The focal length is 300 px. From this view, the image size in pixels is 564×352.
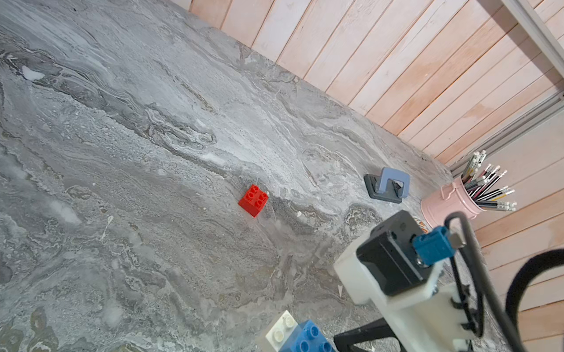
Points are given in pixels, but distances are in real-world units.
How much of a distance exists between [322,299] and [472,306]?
284 millimetres

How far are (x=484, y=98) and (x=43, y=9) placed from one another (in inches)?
37.27

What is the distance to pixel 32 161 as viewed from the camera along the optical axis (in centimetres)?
33.6

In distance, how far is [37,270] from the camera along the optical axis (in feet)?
0.94

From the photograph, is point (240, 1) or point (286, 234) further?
point (240, 1)

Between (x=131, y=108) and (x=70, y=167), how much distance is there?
117 mm

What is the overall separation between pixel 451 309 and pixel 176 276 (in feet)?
0.95

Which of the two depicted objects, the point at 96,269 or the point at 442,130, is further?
the point at 442,130

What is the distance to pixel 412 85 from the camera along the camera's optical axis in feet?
2.49

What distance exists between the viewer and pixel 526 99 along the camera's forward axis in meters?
0.79

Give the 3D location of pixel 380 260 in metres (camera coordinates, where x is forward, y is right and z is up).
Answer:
(0.144, 0.050, -0.040)

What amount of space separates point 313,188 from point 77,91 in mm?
364

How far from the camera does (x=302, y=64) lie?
71.4cm

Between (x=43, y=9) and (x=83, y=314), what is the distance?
0.40 meters

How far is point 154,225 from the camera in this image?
1.183 ft

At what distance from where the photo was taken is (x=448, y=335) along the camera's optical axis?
13.7 centimetres

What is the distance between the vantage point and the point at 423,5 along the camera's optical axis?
24.80 inches

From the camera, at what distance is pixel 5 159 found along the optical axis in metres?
0.33

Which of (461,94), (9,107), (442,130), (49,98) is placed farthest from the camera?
(442,130)

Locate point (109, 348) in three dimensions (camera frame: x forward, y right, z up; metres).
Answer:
(0.277, -0.158, -0.150)

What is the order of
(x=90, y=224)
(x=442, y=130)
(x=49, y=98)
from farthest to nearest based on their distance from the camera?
(x=442, y=130)
(x=49, y=98)
(x=90, y=224)

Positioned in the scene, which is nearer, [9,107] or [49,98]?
[9,107]

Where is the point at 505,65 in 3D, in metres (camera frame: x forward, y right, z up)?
(0.721, 0.560, 0.257)
